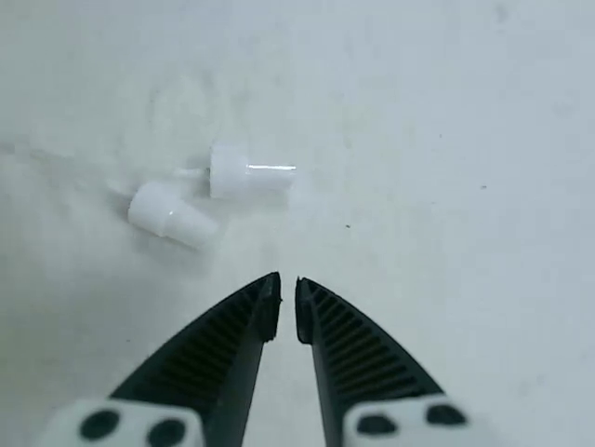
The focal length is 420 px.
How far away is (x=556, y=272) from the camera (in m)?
0.246

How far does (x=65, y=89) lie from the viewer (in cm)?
22.8

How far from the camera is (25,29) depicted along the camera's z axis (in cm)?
23.3

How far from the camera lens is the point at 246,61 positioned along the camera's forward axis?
24.5cm

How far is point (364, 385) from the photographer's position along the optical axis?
89mm

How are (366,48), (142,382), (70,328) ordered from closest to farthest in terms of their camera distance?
(142,382) → (70,328) → (366,48)

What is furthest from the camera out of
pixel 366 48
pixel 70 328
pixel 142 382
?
pixel 366 48

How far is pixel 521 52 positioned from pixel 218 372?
28.0 centimetres

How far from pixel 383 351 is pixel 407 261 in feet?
0.459

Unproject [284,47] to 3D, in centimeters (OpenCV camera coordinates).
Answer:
(-1.3, -10.4, 25.0)

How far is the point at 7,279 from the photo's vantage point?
0.671 feet

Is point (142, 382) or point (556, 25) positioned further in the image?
point (556, 25)

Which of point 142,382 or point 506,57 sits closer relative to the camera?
point 142,382

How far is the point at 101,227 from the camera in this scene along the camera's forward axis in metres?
0.215

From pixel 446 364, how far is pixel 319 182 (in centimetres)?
12.0

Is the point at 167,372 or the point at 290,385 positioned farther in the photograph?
the point at 290,385

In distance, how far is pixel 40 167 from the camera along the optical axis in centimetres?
21.8

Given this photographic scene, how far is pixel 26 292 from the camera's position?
20.4 centimetres

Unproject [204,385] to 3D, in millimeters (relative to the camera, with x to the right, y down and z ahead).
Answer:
(-21, 33, 86)

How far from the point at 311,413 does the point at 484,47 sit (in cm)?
24.1

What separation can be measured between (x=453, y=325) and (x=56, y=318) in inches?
8.01

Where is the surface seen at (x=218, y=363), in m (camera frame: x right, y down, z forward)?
(-0.020, 0.031, 0.093)

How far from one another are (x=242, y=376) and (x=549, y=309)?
20.7cm
